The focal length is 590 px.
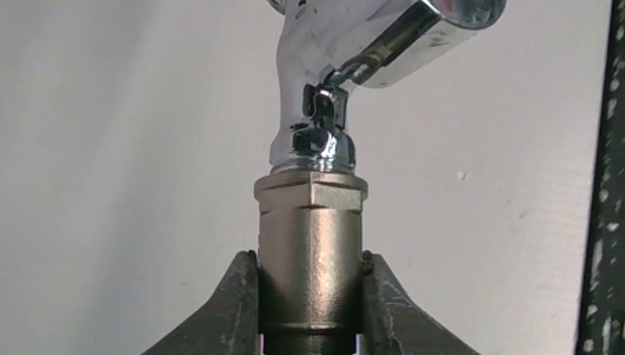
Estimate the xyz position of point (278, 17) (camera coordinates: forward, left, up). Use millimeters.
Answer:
(368, 21, 98)

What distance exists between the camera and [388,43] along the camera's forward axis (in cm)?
11.3

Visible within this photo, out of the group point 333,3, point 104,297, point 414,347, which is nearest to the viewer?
point 414,347

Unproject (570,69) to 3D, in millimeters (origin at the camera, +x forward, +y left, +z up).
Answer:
(343, -150, 62)

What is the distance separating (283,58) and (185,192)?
21.2 centimetres

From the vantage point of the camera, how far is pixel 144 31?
372 mm

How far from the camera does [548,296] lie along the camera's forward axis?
306mm

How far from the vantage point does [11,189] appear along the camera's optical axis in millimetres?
347

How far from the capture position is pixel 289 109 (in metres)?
0.137

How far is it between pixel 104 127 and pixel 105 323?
11.5 cm

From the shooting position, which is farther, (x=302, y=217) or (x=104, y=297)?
(x=104, y=297)

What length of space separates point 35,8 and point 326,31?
32.5cm

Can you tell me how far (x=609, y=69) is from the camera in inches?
13.44

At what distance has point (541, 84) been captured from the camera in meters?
0.341

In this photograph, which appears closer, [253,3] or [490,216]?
[490,216]

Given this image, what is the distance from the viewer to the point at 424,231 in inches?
12.67

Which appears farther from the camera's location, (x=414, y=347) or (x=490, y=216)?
(x=490, y=216)

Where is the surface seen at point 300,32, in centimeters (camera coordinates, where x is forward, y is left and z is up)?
(13.4, 0.3, 3.2)

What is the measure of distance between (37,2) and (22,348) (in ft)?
0.709

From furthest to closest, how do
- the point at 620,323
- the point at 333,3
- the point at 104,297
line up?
the point at 104,297 → the point at 620,323 → the point at 333,3

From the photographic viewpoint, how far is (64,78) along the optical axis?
36.6 centimetres

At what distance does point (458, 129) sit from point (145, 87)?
187 mm

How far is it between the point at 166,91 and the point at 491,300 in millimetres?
221
